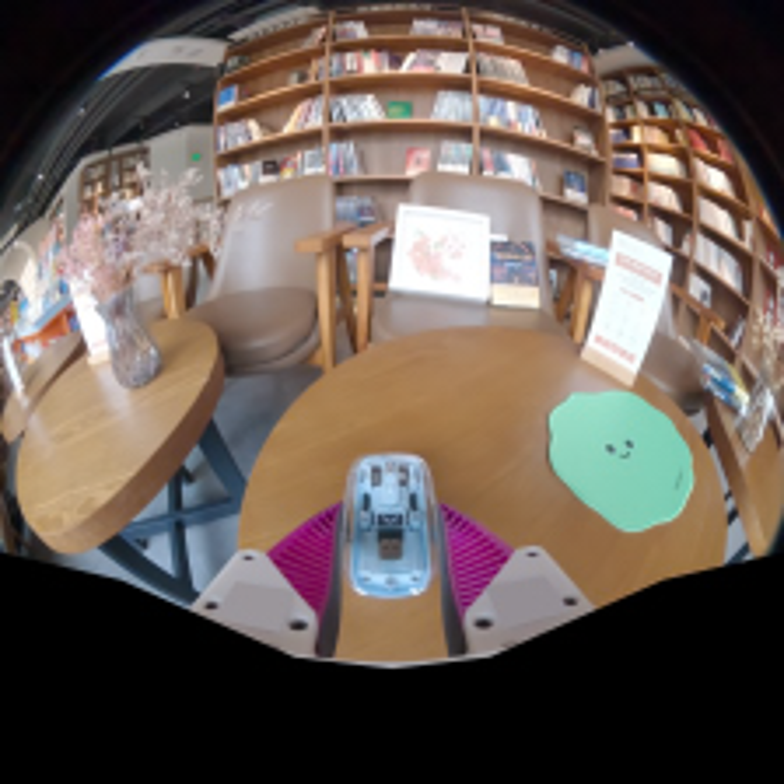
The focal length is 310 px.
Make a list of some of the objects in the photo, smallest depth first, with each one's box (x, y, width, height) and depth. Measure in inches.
green mouse pad: [550, 392, 143, 140]; 10.7 in
white sign card: [581, 231, 91, 154]; 14.1 in
brown leather chair: [368, 172, 196, 171]; 32.6 in
dark book: [490, 242, 49, 66]; 32.6 in
white sign card: [388, 203, 102, 98]; 33.5 in
brown leather chair: [186, 175, 164, 199]; 34.1 in
dark book: [564, 172, 24, 31]; 54.4 in

